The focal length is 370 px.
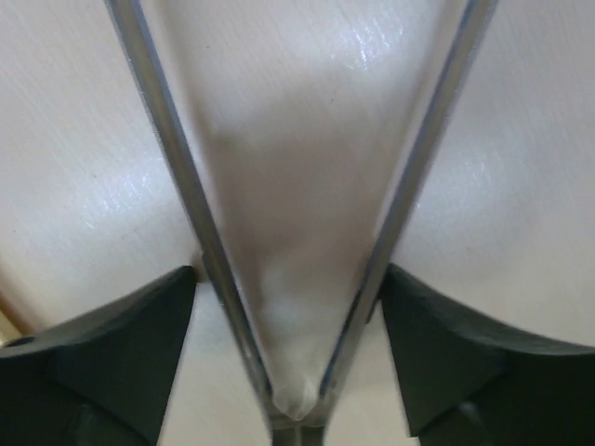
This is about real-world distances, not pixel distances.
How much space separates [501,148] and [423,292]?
0.224 feet

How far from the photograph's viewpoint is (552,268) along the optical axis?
15.2cm

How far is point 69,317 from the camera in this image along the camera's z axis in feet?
0.514

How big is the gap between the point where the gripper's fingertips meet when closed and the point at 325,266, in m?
0.016

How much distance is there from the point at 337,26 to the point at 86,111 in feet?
0.307

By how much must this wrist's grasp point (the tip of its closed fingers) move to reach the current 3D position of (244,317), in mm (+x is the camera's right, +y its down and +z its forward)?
(-18, 20, 8)

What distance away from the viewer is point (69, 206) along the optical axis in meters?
0.142

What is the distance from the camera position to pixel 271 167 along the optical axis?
138 mm

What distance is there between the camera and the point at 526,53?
0.126m

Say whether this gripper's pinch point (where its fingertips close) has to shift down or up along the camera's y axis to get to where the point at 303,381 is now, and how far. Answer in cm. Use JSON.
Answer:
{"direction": "down", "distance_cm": 5.2}

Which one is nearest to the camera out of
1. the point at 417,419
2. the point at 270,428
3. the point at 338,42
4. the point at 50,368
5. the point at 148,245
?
the point at 50,368

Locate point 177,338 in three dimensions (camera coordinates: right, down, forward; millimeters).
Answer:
(-42, 39, 125)

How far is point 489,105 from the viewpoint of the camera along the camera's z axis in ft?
0.432

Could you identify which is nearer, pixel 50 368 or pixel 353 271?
pixel 50 368

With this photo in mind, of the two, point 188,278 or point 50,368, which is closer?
point 50,368

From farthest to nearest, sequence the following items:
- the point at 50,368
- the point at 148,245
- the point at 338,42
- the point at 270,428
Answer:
the point at 270,428, the point at 148,245, the point at 338,42, the point at 50,368

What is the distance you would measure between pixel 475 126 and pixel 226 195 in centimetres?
9.6

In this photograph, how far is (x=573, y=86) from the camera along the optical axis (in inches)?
5.10

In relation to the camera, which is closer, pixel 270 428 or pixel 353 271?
pixel 353 271

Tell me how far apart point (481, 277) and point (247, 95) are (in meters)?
0.119

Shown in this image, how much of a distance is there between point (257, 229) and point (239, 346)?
0.055m

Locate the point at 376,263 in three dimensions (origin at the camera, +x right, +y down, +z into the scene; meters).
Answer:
(0.031, 0.015, 0.150)

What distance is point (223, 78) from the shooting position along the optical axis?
0.420 feet

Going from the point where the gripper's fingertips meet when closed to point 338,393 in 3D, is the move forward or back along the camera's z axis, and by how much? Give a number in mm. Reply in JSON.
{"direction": "forward", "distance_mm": 22}

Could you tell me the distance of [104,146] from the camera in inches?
5.31

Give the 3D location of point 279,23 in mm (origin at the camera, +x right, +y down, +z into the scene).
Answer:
(-7, -68, 123)

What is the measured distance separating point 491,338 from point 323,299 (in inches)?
3.44
